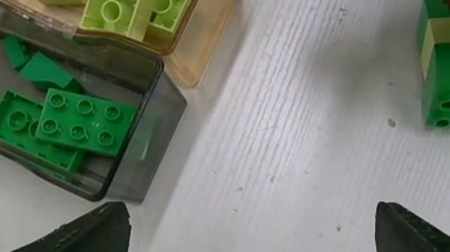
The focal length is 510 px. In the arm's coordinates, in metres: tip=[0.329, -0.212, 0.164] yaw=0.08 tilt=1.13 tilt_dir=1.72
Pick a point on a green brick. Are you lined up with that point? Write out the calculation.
Green brick: at (80, 122)
Where the gripper would land if lowered straight down: (293, 245)
Offset right in the picture ≈ -0.122 m
Offset up in the picture ≈ 0.071 m
Picture right, in the arm's axes = (cos(yaw), sin(yaw)) = (cos(0.08), sin(0.08)) = (0.997, 0.080)
Picture up, in the arm's axes = (-sin(yaw), cos(yaw)) = (-0.080, 0.997)
Move = offset right × picture right + offset up × picture up = -0.122 × (0.997, 0.080) + 0.071 × (-0.080, 0.997) = (-0.127, 0.061) m
New position = tip + move = (0.329, -0.212) + (-0.127, 0.061) = (0.202, -0.151) m
Distance to move = √((-0.127)² + 0.061²) = 0.141 m
Lined up (within 0.02 m)? 0.141 ≥ 0.02, so no
